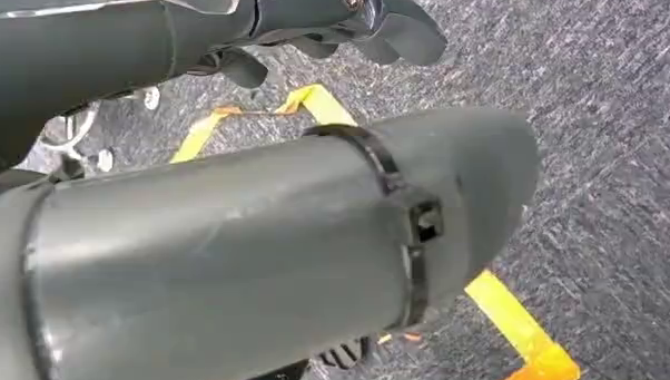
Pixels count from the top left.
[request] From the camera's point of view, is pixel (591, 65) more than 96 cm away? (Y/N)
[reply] N
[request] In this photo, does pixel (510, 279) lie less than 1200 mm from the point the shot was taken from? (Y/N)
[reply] Y
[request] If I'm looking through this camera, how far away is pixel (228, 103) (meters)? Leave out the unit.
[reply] 0.888
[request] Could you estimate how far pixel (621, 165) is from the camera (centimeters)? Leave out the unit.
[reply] 56.2
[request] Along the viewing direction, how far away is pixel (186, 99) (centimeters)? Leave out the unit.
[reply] 94.7
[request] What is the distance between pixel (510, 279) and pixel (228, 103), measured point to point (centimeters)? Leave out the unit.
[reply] 56.7
